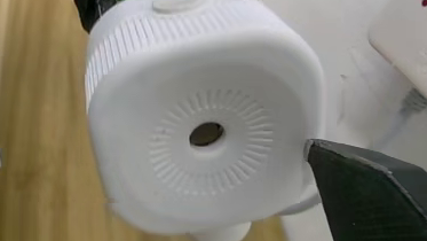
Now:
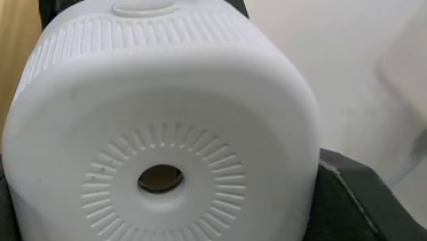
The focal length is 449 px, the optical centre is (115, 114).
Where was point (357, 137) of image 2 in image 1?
[352, 99]
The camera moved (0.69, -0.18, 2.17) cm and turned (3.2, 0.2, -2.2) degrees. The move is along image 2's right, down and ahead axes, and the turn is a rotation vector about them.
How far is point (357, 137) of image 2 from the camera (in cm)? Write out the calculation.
Match in image 1: (352, 99)
Lens distortion: small
Without the rotation = (352, 99) rotated by (-3.2, -0.2, 2.2) degrees = (350, 133)
Shift in x = 350 - 357 = -7 px, too small to triangulate
Depth by eye ≈ 29.7 cm
